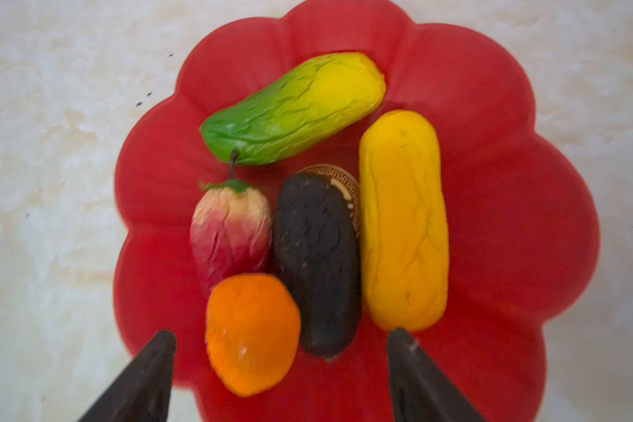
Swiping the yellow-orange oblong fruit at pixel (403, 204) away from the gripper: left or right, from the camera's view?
right
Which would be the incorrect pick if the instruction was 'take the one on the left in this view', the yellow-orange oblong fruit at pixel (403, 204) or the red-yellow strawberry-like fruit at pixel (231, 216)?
the yellow-orange oblong fruit
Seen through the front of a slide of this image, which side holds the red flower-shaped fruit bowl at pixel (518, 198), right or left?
right
